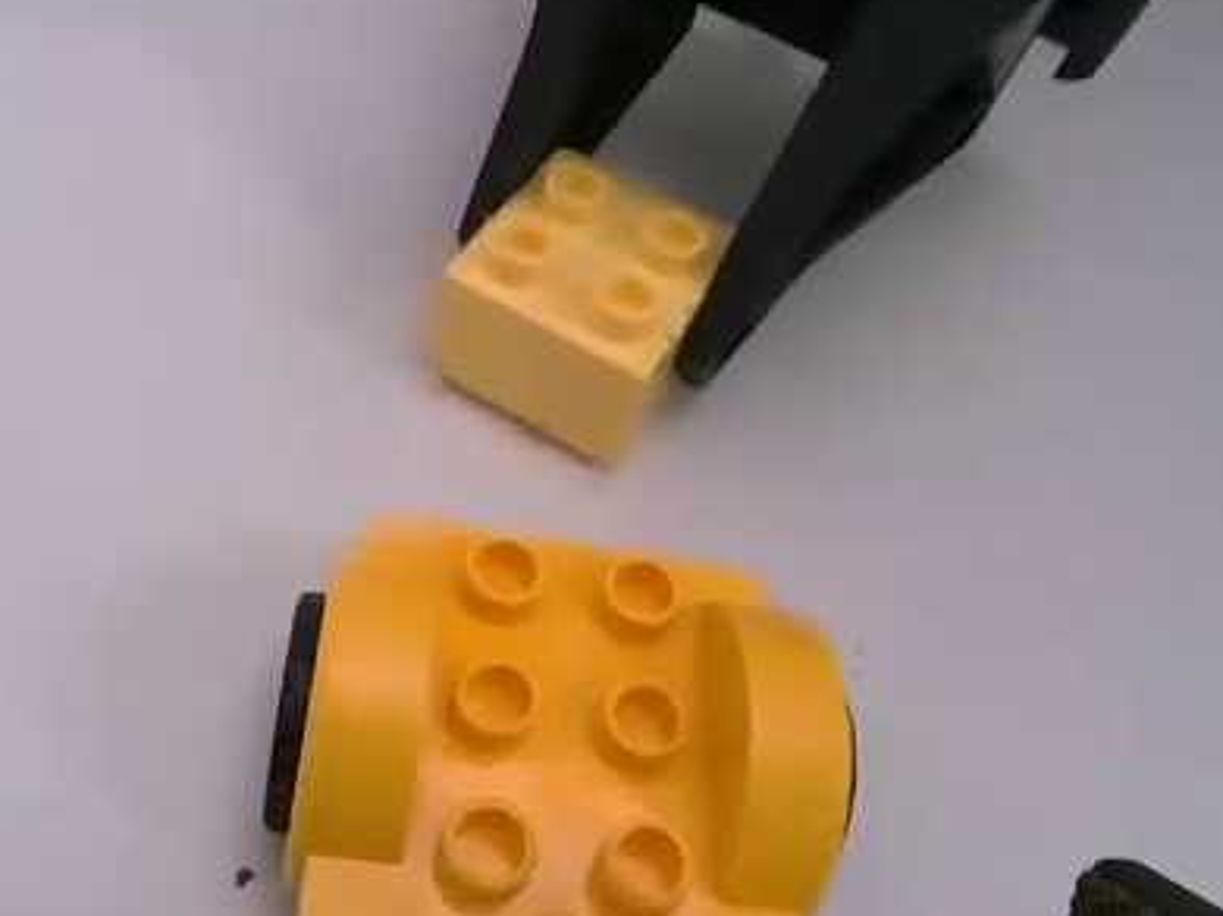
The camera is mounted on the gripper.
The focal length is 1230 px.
<question>I'd like to know which is nearer the camera: the pale yellow plastic block at pixel (562, 308) or the dark wheel at pixel (305, 628).</question>
<answer>dark wheel</answer>
<question>how wide would u say the pale yellow plastic block at pixel (562, 308) is
Give it in meters. Leave out the unit.</question>
<answer>0.033</answer>
